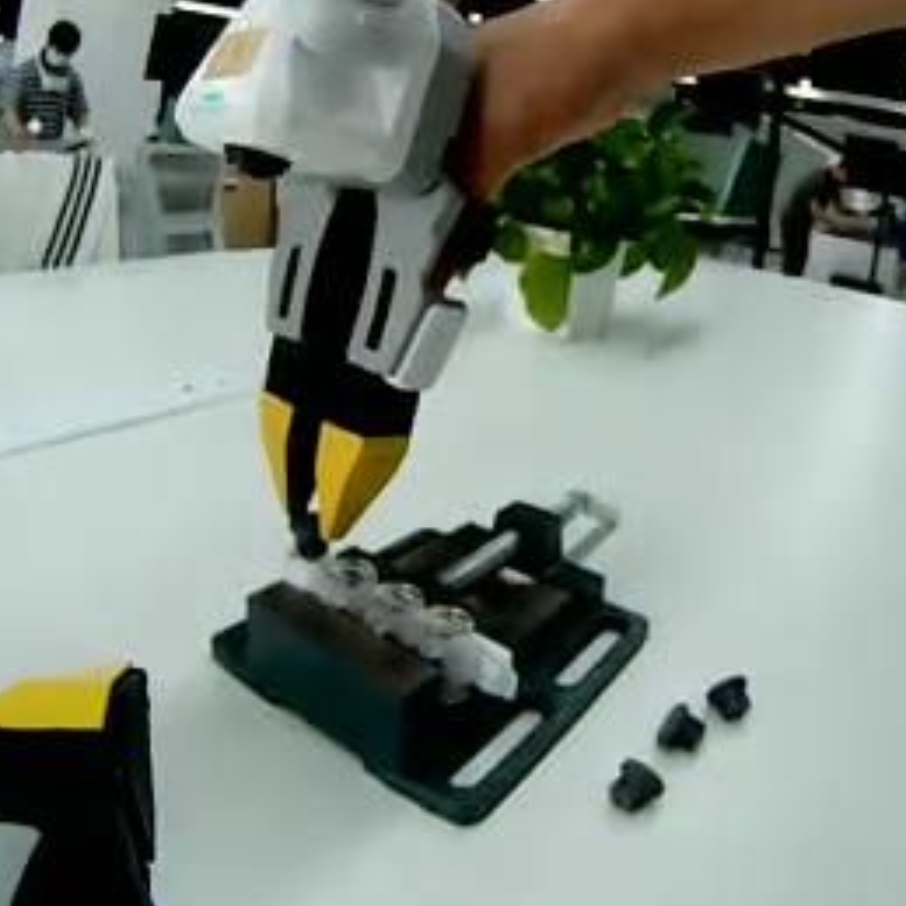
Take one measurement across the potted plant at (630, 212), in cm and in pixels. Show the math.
Physical size ≈ 25.3 cm
Edges: (518, 269), (706, 175)
Size in the image = √((706 - 518)² + (269 - 175)²) = 210 px
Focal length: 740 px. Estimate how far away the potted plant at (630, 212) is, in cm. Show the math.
Depth = focal length × physical size / size in the image = 740 × 25.3 / 210 = 89.2 cm
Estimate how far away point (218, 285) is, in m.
0.942
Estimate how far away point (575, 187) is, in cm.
82.6
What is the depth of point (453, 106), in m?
0.217
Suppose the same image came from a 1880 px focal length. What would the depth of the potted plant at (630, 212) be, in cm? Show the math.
Depth = focal length × physical size / size in the image = 1880 × 25.3 / 210 = 226.5 cm
